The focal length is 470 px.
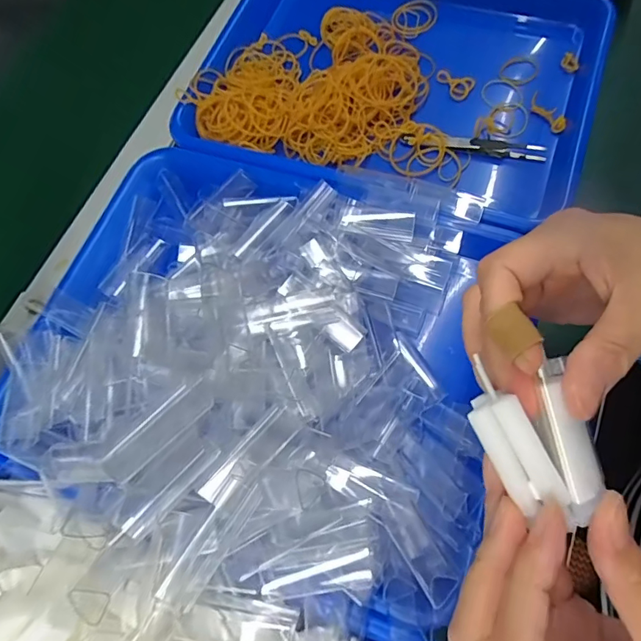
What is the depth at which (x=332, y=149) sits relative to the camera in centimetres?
37.7

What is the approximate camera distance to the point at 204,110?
40.6 centimetres

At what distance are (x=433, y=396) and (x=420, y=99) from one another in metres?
0.25

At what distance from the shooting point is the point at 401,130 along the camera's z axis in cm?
36.6

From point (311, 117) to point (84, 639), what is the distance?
1.152 ft

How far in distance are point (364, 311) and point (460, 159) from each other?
156mm

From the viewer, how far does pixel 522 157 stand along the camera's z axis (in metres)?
0.34

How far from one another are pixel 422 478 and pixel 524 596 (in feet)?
0.39

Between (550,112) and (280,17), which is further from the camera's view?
(280,17)

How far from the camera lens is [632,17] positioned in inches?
13.93

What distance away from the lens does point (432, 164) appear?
1.181 feet

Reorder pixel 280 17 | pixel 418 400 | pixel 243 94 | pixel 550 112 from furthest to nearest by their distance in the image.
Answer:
pixel 280 17 → pixel 243 94 → pixel 550 112 → pixel 418 400

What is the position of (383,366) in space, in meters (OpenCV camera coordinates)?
(0.046, 0.030, 0.310)

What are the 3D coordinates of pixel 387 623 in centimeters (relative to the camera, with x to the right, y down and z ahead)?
(4.1, 16.3, 26.1)

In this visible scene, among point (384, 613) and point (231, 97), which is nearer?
point (384, 613)

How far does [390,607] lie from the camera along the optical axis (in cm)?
26.4

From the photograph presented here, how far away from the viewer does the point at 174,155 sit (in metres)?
0.39

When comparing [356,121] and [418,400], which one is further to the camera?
[356,121]

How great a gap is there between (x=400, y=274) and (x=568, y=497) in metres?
0.19

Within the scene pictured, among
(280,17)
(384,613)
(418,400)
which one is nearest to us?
(384,613)

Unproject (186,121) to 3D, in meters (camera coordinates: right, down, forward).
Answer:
(-0.103, -0.166, 0.400)

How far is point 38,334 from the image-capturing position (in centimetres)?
36.1

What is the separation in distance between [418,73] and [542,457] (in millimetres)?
334
